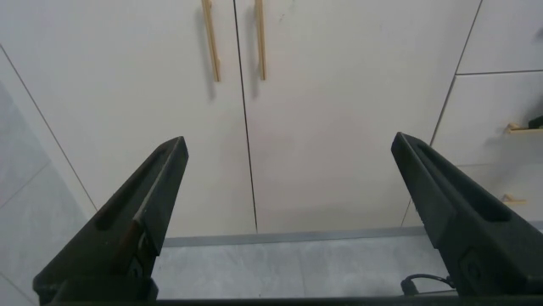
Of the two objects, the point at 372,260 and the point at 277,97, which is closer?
the point at 277,97

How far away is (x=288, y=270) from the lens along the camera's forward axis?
75.6cm

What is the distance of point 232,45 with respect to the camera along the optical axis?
0.462 m

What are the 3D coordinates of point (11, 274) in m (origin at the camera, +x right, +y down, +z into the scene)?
(-0.466, 0.210, 0.483)

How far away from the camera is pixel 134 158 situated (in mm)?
586

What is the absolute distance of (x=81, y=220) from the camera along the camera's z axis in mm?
653

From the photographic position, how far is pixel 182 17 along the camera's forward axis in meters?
0.431

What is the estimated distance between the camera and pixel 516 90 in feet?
1.789

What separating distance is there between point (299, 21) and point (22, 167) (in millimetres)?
575

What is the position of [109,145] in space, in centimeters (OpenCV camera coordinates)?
(-33.4, -2.4, 56.2)

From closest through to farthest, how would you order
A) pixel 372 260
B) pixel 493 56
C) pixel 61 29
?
pixel 61 29
pixel 493 56
pixel 372 260

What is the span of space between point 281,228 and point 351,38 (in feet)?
1.642

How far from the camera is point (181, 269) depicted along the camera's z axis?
2.520 feet

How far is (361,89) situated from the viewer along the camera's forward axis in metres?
0.525

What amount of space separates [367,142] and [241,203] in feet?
1.094

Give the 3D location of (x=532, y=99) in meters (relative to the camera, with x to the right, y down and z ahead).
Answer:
(0.551, -0.121, 0.560)

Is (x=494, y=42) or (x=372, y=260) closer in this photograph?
(x=494, y=42)

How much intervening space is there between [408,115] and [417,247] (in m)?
0.446

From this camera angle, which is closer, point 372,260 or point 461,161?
point 461,161

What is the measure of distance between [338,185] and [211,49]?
424mm

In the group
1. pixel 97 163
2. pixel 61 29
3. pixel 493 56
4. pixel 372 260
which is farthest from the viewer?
pixel 372 260

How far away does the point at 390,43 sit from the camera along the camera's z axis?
0.477 meters

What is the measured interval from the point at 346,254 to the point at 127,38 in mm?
740
